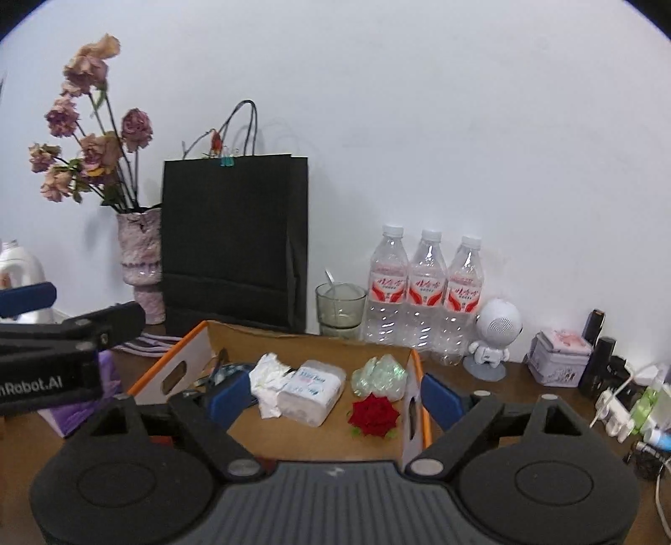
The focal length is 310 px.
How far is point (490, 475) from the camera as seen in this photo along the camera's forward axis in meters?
0.05

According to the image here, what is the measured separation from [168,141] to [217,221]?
0.28m

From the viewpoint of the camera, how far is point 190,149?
476mm

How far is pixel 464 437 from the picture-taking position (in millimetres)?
66

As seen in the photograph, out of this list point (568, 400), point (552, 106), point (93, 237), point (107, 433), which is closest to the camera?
point (107, 433)

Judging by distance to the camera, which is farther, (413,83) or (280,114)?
(280,114)

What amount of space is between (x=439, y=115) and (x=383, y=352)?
0.39 metres

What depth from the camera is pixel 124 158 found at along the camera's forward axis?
1.350 ft

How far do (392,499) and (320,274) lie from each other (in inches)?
21.02

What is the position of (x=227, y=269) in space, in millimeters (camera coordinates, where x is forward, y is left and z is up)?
(479, 178, 51)

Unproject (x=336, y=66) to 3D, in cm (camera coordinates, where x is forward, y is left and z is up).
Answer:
(42.1, 0.2, 40.0)

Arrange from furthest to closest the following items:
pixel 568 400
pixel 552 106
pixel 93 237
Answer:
pixel 93 237
pixel 568 400
pixel 552 106

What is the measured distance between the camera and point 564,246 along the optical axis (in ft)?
1.47

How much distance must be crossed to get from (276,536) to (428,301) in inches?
18.84

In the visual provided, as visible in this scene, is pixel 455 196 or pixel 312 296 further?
pixel 312 296

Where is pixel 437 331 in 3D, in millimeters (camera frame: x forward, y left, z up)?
(511, -169, -52)

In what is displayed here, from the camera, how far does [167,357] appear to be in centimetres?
36.7

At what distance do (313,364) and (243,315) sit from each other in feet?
0.51

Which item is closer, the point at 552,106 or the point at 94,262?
the point at 552,106

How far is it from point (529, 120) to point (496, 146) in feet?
0.28

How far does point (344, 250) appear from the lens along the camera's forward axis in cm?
54.5

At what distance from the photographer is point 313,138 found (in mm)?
480

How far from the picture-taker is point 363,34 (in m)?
0.39
